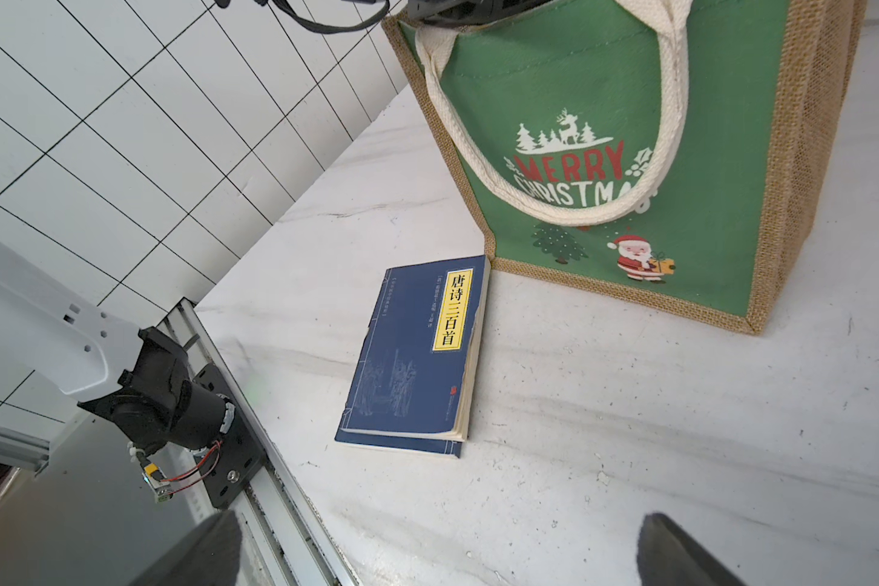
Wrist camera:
Input: Which side edge, right or left, would the canvas bag at [689, 97] leave the frame through if it took the shortest horizontal path out?
a. left
b. right
Output: b
Input: In the picture, is moving to the canvas bag at [689, 97] from the centre a move towards or away from the right edge?
a. towards
b. away from
Output: a
